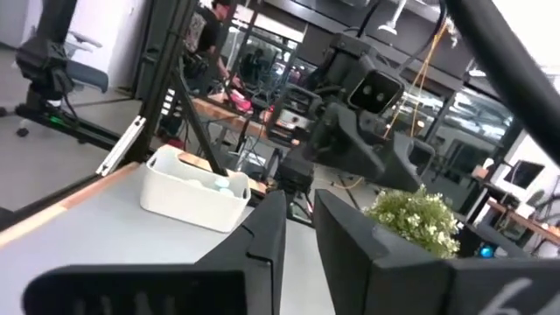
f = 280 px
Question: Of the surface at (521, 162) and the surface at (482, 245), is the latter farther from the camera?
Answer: Nope

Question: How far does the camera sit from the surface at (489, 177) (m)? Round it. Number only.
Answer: 3.6

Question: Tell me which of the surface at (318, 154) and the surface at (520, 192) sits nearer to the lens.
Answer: surface at (318, 154)

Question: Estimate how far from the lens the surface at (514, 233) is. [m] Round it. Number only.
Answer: 3.1

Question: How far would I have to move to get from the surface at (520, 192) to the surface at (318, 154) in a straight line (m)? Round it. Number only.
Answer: 4.0

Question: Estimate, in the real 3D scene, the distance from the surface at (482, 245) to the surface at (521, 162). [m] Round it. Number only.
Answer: 1.3

